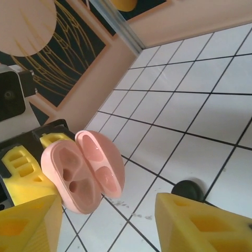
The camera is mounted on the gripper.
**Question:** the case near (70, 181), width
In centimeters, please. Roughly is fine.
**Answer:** 4cm.

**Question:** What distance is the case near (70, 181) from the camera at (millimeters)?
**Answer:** 123mm.

